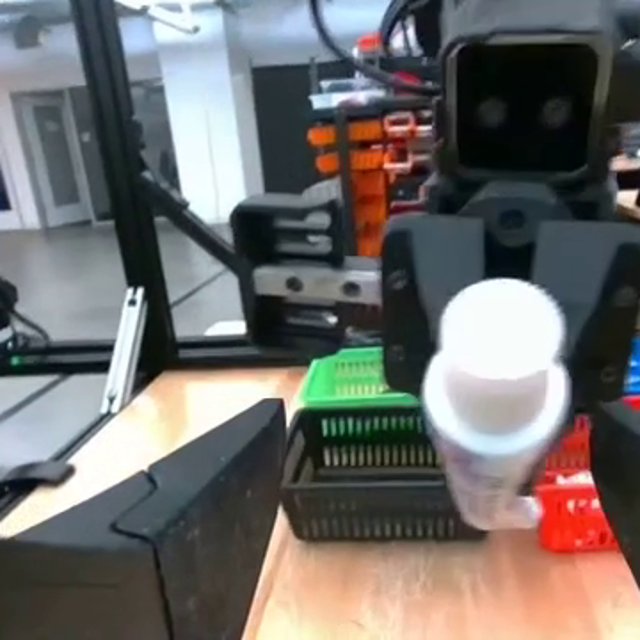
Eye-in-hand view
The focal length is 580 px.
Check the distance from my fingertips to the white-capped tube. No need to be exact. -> 35 millimetres.
